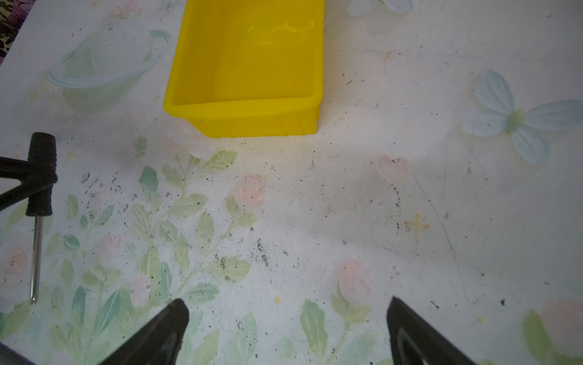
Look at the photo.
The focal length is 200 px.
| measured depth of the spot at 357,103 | 26.4 cm |
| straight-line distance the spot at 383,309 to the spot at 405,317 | 15.9 cm |
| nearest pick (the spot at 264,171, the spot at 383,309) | the spot at 383,309 |
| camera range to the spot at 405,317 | 7.7 cm |
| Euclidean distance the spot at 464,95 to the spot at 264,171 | 25.3 cm |
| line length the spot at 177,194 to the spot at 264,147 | 13.7 cm |
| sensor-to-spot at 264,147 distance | 27.7 cm |
